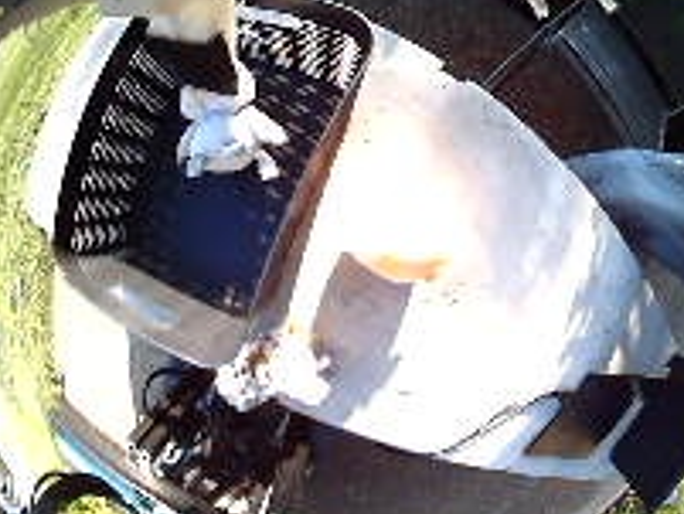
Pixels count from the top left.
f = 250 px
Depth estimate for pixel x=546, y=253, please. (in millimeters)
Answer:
Looks like 340 mm.
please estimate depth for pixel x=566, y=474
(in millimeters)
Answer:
About 435 mm.
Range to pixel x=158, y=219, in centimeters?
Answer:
Roughly 33.9 cm from the viewpoint.
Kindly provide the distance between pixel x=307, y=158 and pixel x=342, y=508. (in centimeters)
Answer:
Approximately 171.7 cm.
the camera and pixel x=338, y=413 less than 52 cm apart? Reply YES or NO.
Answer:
YES
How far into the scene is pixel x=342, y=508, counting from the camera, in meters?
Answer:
Around 1.059 m.
